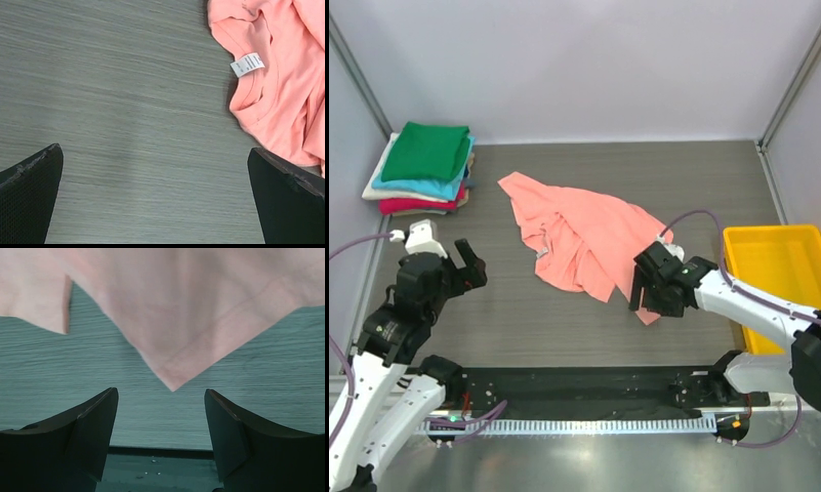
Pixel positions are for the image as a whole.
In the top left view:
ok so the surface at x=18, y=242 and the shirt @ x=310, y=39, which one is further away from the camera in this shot the shirt @ x=310, y=39
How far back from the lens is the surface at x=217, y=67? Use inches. 15.0 inches
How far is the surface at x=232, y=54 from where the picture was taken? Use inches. 15.4 inches
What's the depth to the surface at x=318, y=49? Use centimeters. 42.7 centimeters
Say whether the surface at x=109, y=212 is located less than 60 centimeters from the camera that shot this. yep
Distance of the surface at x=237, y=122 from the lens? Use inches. 15.0 inches
